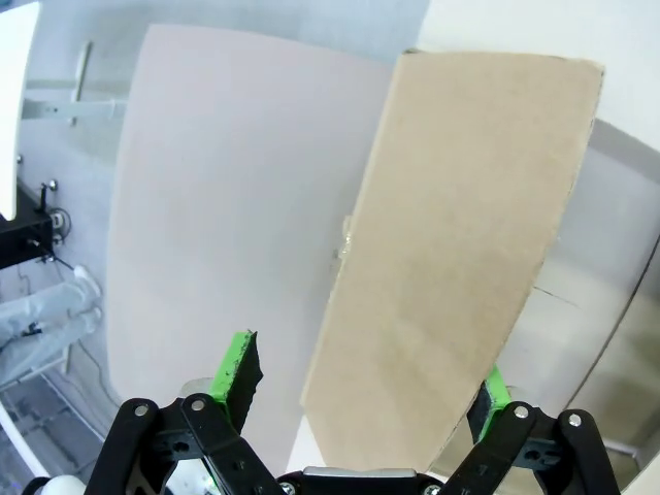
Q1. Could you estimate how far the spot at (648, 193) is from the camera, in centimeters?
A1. around 22 centimeters

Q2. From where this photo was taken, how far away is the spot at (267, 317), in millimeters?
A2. around 382 millimeters

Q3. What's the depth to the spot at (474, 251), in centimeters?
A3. around 13 centimeters

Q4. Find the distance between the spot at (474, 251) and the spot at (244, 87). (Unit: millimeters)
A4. around 293 millimeters

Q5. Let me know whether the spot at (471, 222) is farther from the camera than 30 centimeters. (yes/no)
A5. no

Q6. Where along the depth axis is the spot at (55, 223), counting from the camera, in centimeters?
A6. around 179 centimeters

